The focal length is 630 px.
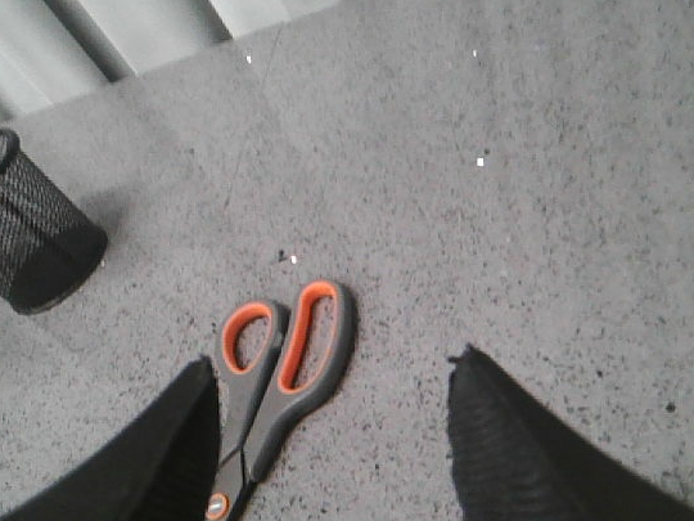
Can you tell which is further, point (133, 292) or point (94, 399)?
point (133, 292)

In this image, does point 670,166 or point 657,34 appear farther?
point 657,34

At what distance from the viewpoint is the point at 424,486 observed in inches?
9.95

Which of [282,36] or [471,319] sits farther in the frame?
[282,36]

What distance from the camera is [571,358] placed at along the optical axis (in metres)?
0.261

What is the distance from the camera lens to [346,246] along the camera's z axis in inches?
14.14

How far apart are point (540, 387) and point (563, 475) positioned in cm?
19.3

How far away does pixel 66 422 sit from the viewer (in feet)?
1.186

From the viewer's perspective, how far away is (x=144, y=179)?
507mm

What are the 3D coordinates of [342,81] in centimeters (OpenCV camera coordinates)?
(-0.3, -13.7, 47.6)

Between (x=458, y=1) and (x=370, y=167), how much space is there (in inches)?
7.01

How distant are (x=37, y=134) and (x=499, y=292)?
0.560 metres

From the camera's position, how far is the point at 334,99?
1.524 feet

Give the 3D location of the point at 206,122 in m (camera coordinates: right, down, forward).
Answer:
(-0.119, -0.116, 0.525)

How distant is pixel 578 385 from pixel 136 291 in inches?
11.09

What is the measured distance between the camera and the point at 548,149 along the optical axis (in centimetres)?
34.0

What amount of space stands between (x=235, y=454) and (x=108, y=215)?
10.74 inches

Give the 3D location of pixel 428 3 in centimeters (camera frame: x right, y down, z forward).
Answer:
(6.5, -20.6, 49.8)

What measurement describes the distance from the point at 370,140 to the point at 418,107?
39mm

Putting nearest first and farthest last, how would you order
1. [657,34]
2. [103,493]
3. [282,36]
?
[103,493]
[657,34]
[282,36]

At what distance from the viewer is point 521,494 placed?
0.080m

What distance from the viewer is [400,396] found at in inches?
11.13

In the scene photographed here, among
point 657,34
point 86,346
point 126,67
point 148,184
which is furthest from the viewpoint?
point 126,67
